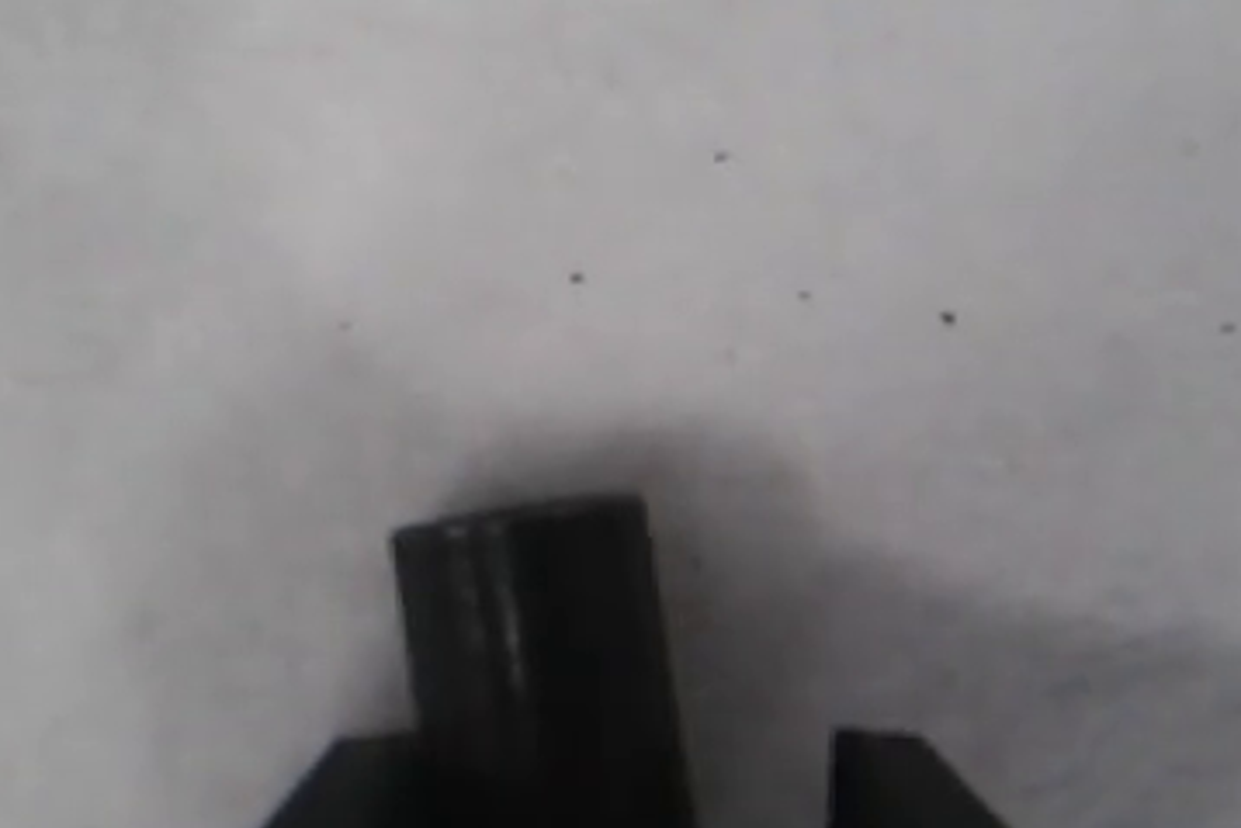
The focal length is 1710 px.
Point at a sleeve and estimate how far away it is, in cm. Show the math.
Location: (552, 760)
Edges: (436, 788), (683, 750)
Span in the image = √((683 - 436)² + (788 - 750)²) = 250 px
True span ≈ 1.7 cm
Distance from the camera = focal length · true span / span in the image = 1710 · 1.7 / 250 = 11.6 cm
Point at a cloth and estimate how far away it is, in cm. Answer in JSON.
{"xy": [1055, 67], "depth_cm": 13.2}
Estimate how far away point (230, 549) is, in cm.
12.4
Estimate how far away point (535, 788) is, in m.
0.109
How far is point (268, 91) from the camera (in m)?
0.125
